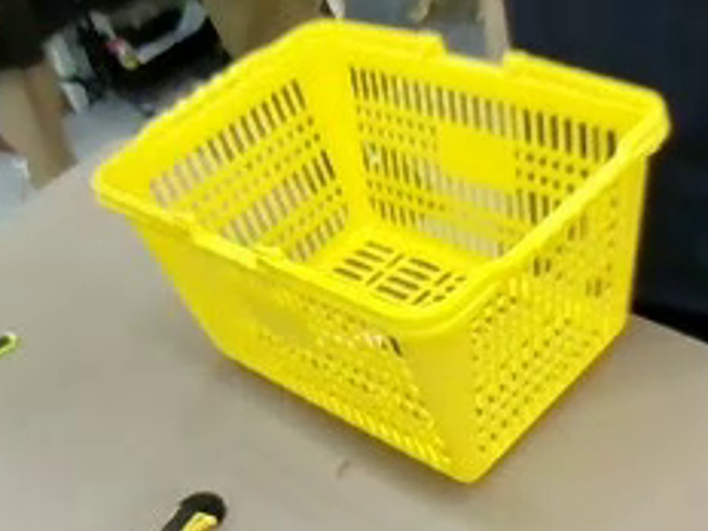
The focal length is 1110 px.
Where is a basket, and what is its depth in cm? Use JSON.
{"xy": [392, 224], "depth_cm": 95.9}
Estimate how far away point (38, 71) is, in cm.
249.8
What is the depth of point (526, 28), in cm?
93.6
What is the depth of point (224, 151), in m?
0.88
